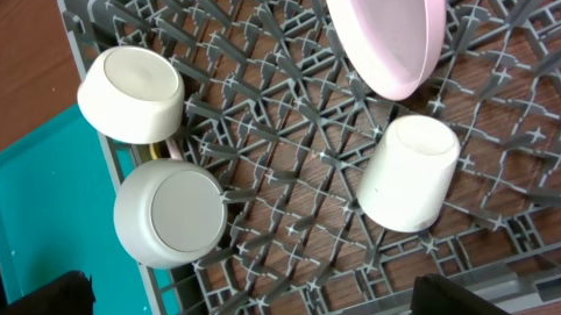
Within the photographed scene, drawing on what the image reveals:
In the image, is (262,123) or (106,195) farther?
(106,195)

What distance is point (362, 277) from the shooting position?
39.6 centimetres

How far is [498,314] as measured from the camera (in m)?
0.073

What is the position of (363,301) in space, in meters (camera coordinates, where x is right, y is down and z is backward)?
(0.084, 0.147, -0.393)

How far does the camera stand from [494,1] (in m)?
0.388

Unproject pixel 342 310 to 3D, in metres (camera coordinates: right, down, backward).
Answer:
(0.064, 0.159, -0.398)

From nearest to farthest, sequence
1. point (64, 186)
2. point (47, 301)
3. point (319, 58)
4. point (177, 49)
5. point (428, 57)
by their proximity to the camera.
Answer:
point (47, 301) → point (428, 57) → point (319, 58) → point (177, 49) → point (64, 186)

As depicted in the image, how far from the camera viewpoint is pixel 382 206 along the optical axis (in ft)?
1.073

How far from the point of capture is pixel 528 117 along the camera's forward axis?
1.212ft

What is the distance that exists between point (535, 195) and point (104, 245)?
1.628ft

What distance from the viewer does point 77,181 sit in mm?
525

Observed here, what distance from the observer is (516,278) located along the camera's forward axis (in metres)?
0.318

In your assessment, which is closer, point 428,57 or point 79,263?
point 428,57

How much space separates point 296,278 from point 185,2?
0.366m

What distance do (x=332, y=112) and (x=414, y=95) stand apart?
0.085 m

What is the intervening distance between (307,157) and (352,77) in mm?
110

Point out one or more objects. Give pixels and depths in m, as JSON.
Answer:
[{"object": "plate", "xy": [382, 9], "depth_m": 0.341}]

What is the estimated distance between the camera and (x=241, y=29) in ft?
1.508
